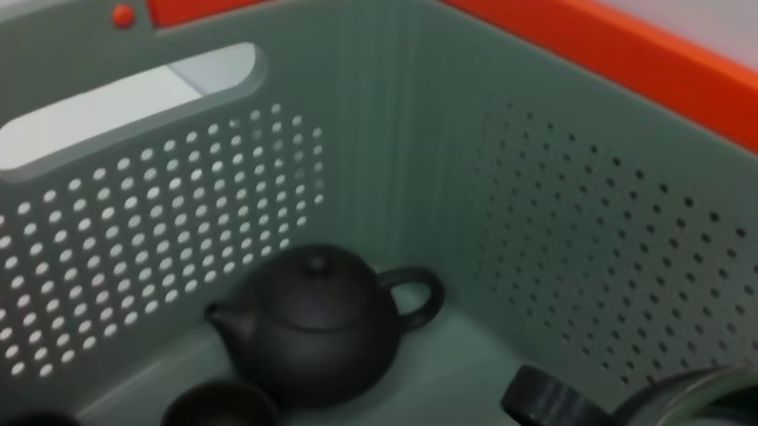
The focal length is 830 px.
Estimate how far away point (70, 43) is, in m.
0.297
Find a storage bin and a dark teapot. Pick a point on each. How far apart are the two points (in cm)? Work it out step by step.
Storage bin: at (605, 186), depth ≈ 32.7 cm
Dark teapot: at (312, 326), depth ≈ 36.0 cm
Offset in the image plane ≈ 13.3 cm
Depth offset = 36.0 − 32.7 = 3.3 cm
Straight-line distance = √(offset in the image plane² + depth offset²) = √(13.3² + 3.3²) = 13.7 cm
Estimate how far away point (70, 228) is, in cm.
33.2
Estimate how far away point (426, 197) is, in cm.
41.2
